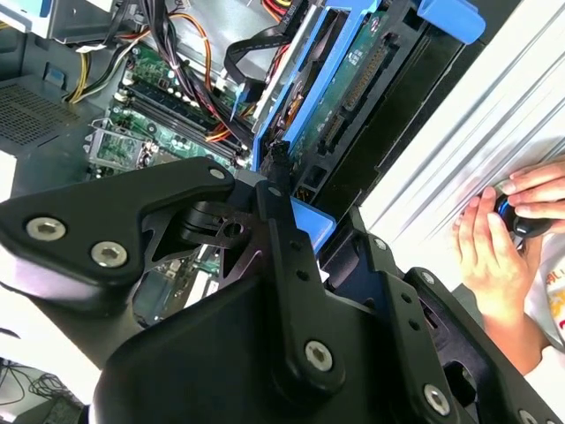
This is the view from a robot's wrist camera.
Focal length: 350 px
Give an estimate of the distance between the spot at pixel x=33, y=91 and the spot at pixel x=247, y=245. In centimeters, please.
38.9

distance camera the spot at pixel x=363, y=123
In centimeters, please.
12.0

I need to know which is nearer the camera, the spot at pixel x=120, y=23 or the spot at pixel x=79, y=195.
spot at pixel x=79, y=195

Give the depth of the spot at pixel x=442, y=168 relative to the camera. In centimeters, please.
43.6

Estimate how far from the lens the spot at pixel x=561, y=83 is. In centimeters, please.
37.9

